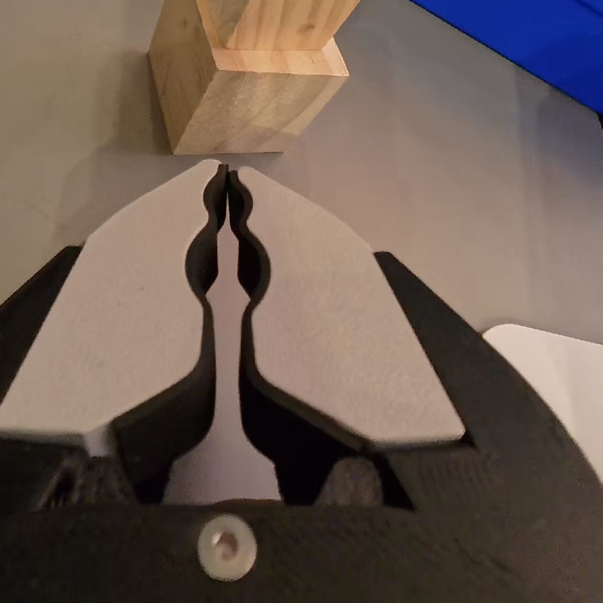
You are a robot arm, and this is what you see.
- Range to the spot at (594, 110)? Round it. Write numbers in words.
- thirty-three centimetres
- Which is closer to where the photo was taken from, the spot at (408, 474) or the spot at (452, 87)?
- the spot at (408, 474)
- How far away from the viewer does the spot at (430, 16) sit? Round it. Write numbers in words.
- twenty-nine centimetres
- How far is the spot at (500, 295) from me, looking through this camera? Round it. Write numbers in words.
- twenty-four centimetres
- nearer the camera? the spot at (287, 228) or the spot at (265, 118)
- the spot at (287, 228)
